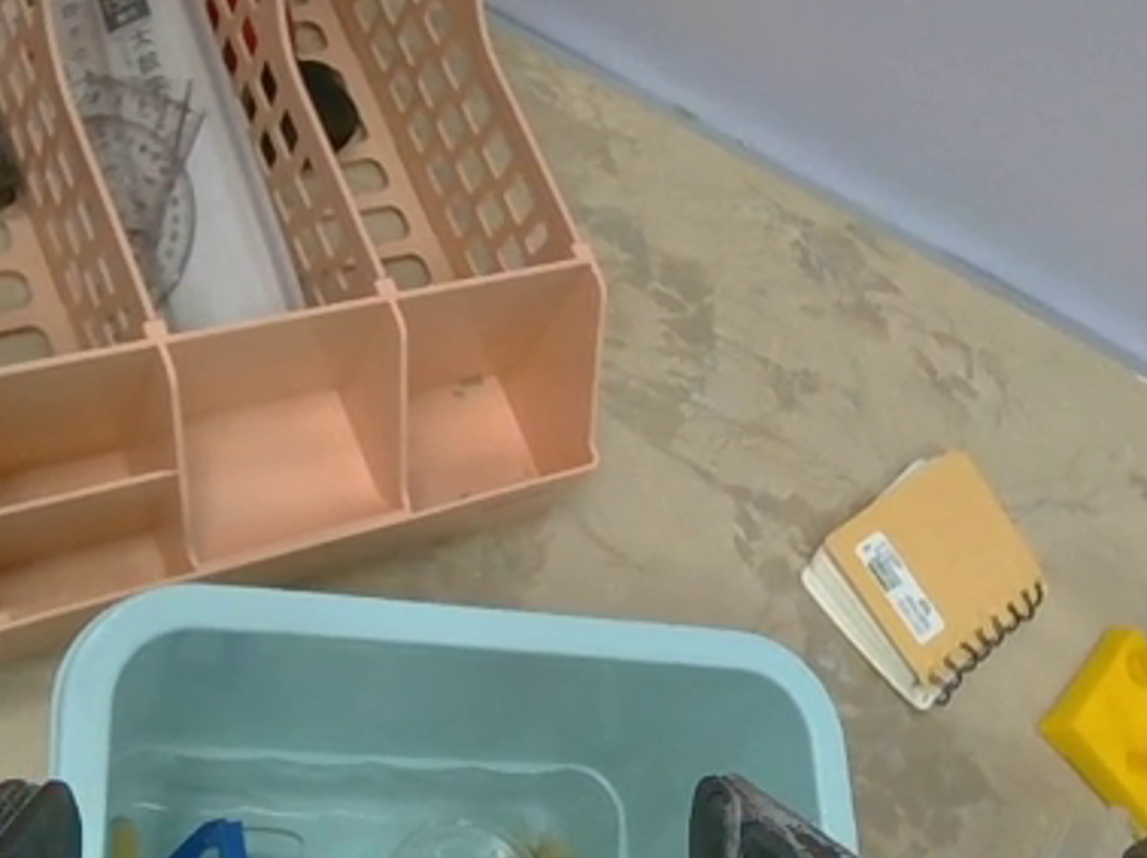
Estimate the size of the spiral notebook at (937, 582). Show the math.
Physical size ≈ 8.3 cm
Endpoints: (871, 503), (992, 647)
Size in pixels = sqrt((992 - 871)^2 + (647 - 503)^2) = 188 px
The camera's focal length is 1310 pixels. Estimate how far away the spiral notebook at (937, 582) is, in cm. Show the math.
Depth = focal length * physical size / size in pixels = 1310 * 8.3 / 188 = 57.8 cm
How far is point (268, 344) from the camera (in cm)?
42.5
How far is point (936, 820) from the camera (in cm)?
55.1
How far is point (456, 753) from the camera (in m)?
0.435
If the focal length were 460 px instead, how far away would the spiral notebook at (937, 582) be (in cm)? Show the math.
Depth = focal length * physical size / size in pixels = 460 * 8.3 / 188 = 20.3 cm
